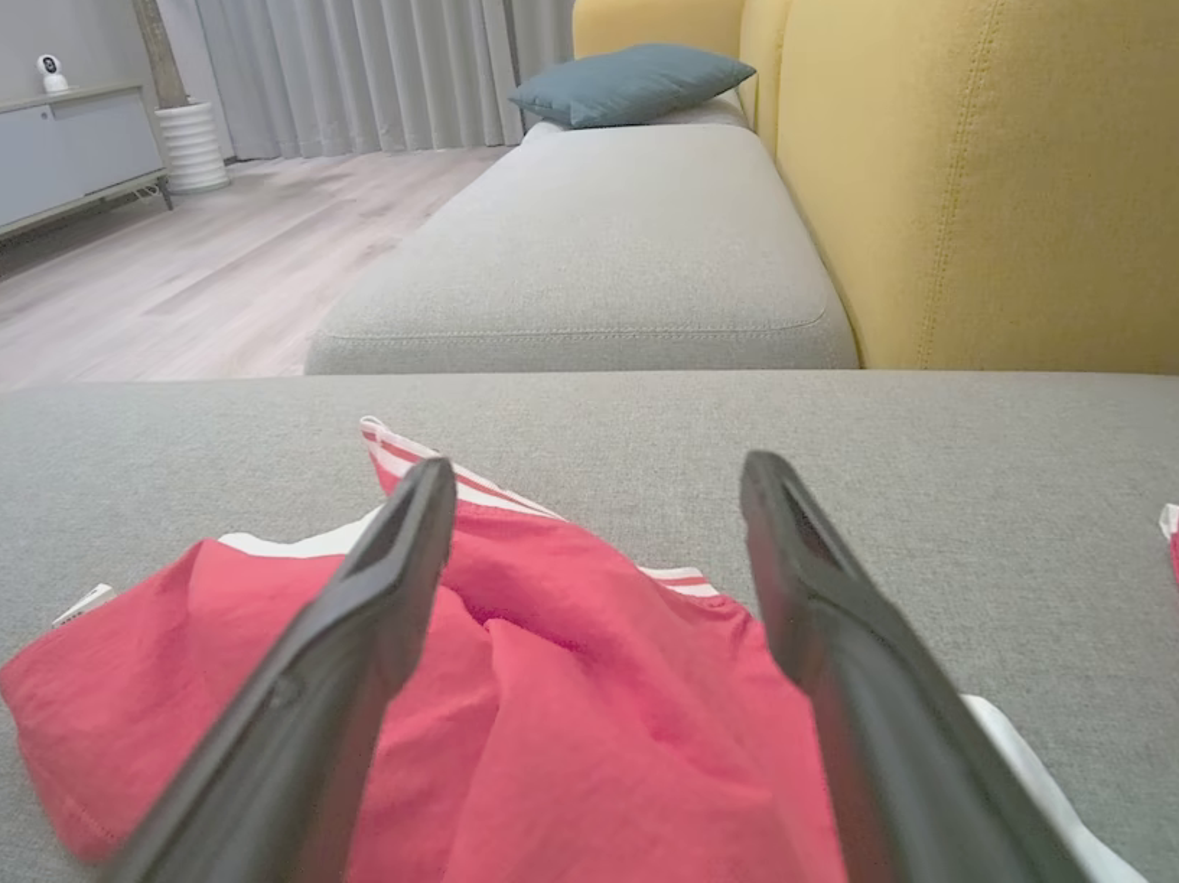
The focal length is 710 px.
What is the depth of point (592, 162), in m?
1.247
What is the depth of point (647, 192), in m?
1.015
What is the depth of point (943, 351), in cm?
59.3
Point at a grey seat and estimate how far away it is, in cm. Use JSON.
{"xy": [616, 257], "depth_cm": 76.3}
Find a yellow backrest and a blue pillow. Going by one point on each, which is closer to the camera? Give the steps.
Yellow backrest: at (1084, 58), depth: about 46.5 cm
Blue pillow: at (622, 87), depth: about 166.2 cm
Depths: 46.5 < 166.2
Answer: yellow backrest
